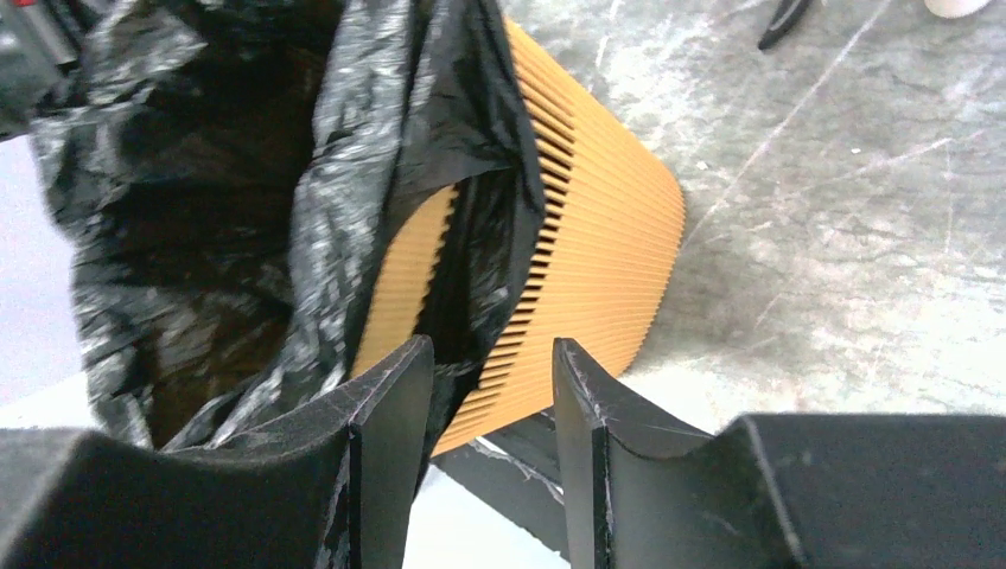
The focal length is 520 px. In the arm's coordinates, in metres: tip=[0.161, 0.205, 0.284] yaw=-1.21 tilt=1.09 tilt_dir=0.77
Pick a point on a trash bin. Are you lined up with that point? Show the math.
Trash bin: at (609, 237)
Where the gripper would land if lowered vertically: (740, 331)
Error right in the image ~ -0.033 m
Error up in the image ~ 0.053 m
Image right, in the arm's axes = (cos(yaw), sin(yaw)) = (cos(-1.21), sin(-1.21)) = (0.353, -0.936)
Image up, in the arm's axes = (-sin(yaw), cos(yaw)) = (0.936, 0.353)
Move = error right * image right + error up * image up = -0.033 * (0.353, -0.936) + 0.053 * (0.936, 0.353) = (0.038, 0.050) m
Target = tip + move = (0.161, 0.205) + (0.038, 0.050) = (0.199, 0.255) m
Distance to move = sqrt(0.038**2 + 0.050**2) = 0.063 m
Lined up (within 0.02 m)? 0.063 >= 0.02, so no
